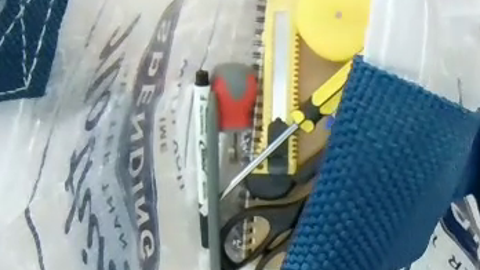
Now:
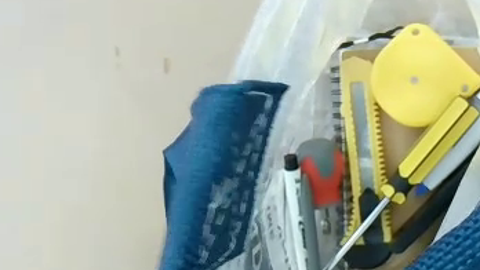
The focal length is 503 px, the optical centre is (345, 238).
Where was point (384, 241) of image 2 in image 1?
[288, 173]
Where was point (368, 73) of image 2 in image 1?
[295, 4]
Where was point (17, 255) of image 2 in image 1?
out of view
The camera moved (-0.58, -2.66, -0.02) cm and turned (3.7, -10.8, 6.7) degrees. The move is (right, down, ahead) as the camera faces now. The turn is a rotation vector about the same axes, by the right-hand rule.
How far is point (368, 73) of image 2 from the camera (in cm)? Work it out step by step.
In image 1: (295, 4)
Lens distortion: too large to triangulate
Estimated depth ≈ 34.1 cm
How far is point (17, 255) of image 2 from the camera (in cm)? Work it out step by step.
In image 1: out of view, so can't triangulate
Estimated depth ≈ 54.4 cm
